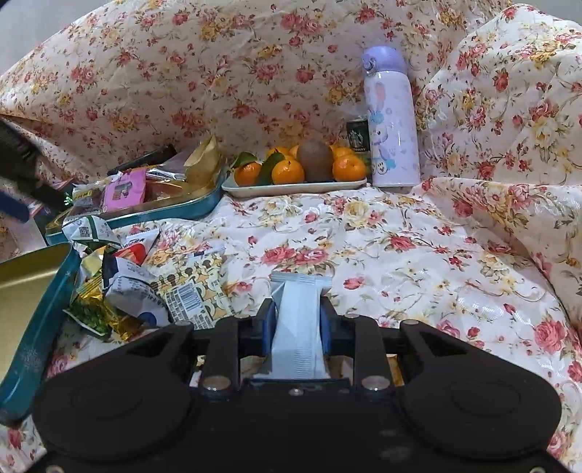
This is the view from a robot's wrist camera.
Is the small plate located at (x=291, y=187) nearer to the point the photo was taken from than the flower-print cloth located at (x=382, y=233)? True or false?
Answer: false
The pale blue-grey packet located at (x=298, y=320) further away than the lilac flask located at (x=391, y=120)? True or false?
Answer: false
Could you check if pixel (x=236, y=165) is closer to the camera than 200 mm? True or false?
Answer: false
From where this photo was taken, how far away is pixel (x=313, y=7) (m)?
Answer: approximately 0.276 m
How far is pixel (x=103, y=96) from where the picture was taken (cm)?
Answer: approximately 32.3 cm
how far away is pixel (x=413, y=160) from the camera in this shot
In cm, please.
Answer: approximately 30.1 cm
